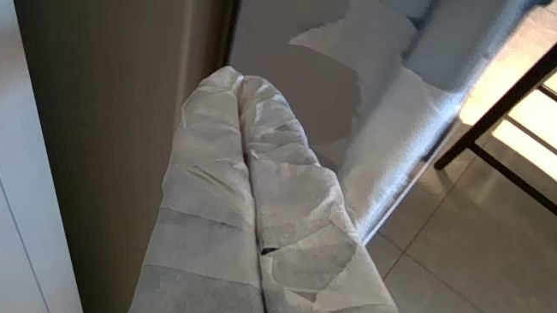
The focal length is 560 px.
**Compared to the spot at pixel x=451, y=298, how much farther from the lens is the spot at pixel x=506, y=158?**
approximately 0.24 metres

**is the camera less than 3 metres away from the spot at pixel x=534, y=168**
yes

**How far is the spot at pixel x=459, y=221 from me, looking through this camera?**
approximately 1.47 metres

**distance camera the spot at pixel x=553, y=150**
approximately 1.61 metres

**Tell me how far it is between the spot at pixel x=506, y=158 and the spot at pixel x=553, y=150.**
approximately 0.13 metres

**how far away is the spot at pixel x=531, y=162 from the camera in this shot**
approximately 1.58 metres

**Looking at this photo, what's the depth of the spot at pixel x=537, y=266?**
approximately 1.43 metres

